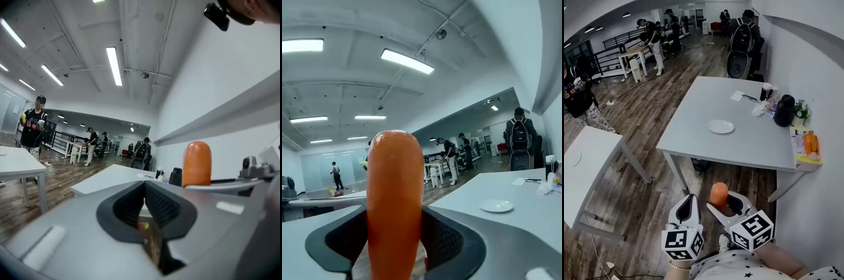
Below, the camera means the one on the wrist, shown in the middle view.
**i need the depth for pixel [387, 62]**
~229.8 centimeters

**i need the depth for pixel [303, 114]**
~260.0 centimeters

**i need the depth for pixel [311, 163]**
~357.1 centimeters

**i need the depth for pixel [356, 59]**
~184.9 centimeters

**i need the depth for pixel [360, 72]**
~222.9 centimeters

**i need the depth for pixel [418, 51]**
~188.1 centimeters

